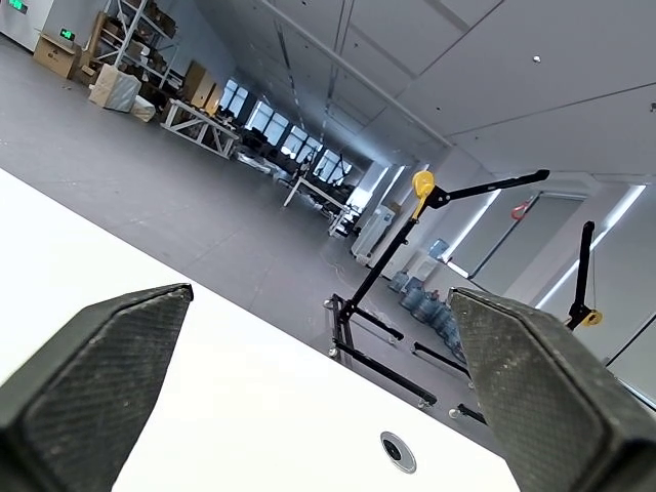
Query: Find out if the spot at (309,435) is farther than 20 cm from the camera
Write 1 for yes and 0 for no.
Result: 1
Query: Is it the spot at (457,449) or the spot at (59,434) that's closer to the camera?
Result: the spot at (59,434)
Query: Find the depth of the spot at (104,335).
Result: 6.1 cm
Query: Judging from the image, how far is the spot at (205,322) from the spot at (309,435)?
Result: 19.6 cm
Query: Find the distance between the spot at (390,431) and the camera.
Result: 45.2 cm
